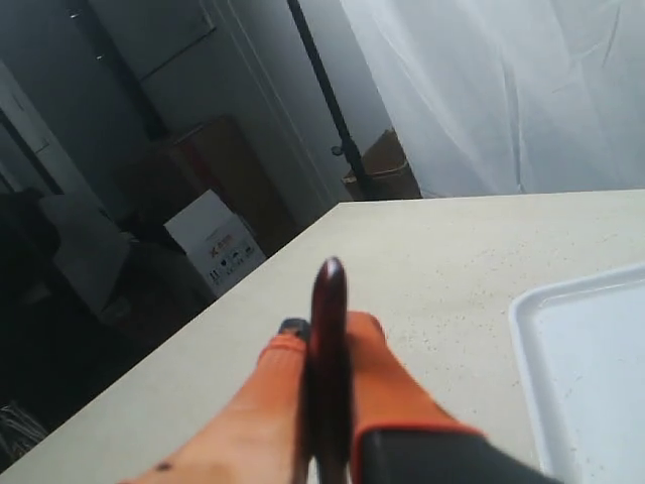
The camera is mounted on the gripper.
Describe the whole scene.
A pale tabletop fills much of the view, with orange and dark gripper parts blurred in the foreground and part of a white tray at the right. Behind the table are cardboard boxes, a dark pole and translucent plastic sheeting. The left side of the background is dim.

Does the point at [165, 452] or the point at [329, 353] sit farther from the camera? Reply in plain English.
The point at [165, 452], it's more distant.

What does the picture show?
It shows a blurry orange and dark gripper over a pale table with a white tray at the right edge and boxes in the background.

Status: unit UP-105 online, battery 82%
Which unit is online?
The unit online is UP-105.

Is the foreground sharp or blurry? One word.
Blurry

